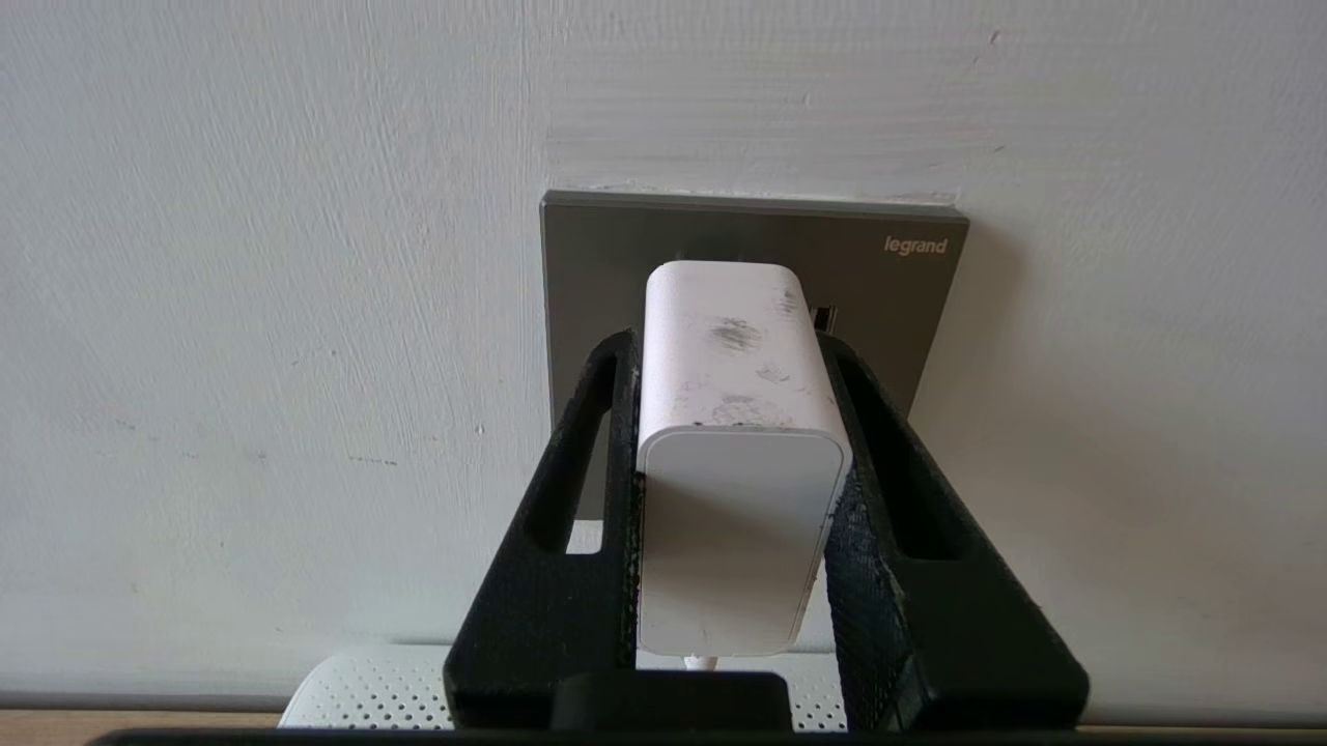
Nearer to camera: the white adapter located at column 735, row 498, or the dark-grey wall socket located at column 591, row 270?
The white adapter

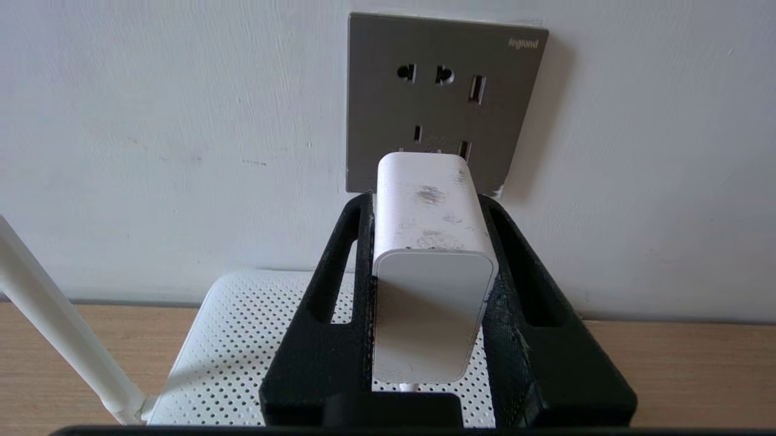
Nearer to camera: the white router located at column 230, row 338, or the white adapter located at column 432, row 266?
The white adapter

